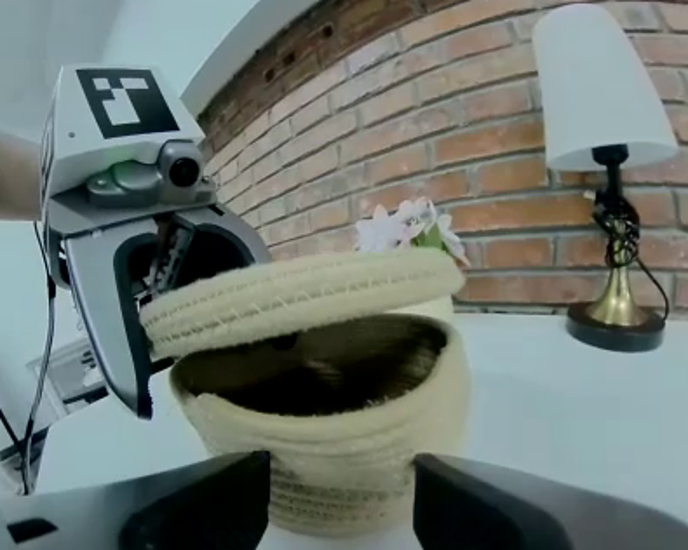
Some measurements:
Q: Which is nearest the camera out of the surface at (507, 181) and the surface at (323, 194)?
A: The surface at (507, 181).
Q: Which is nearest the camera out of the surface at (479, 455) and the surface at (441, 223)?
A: The surface at (479, 455).
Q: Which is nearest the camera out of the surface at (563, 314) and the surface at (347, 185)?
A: The surface at (563, 314).
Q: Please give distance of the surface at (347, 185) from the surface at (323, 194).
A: ~0.070 metres.
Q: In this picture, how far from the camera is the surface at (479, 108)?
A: ~0.382 metres.
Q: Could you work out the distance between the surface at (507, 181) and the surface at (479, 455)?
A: ~0.395 metres.
